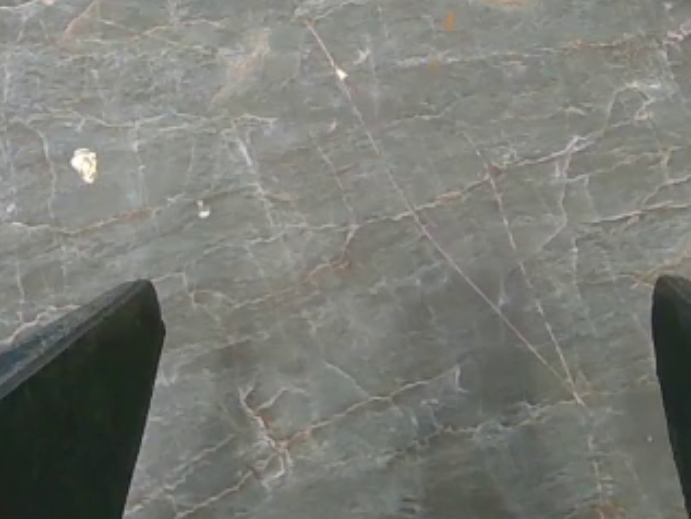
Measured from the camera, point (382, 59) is 23.1 centimeters away.
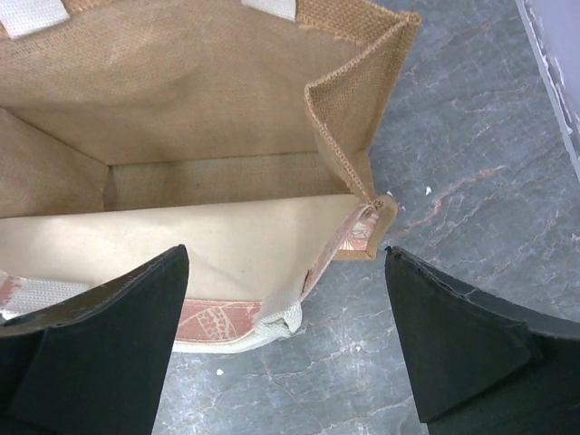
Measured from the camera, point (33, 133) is 29.6 centimeters away.
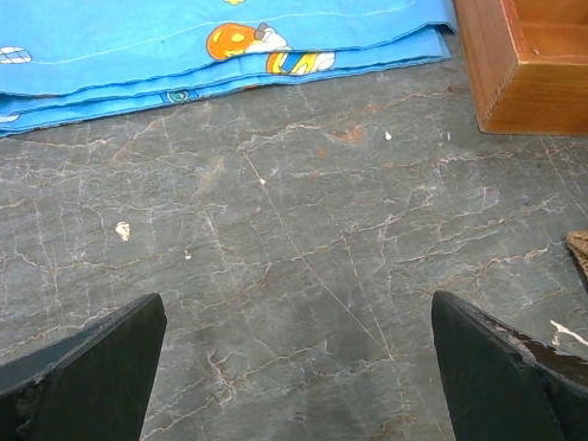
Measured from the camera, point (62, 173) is 23.5 centimeters away.
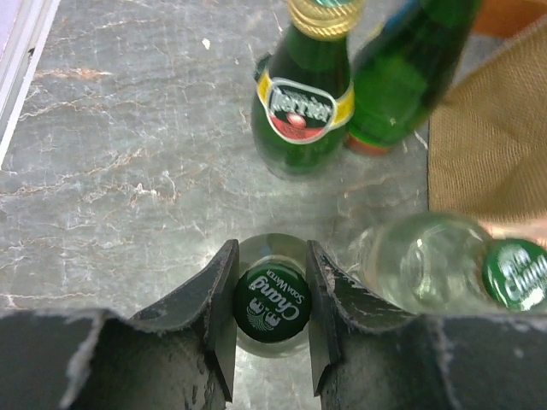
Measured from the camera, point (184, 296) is 8.5 centimeters away.
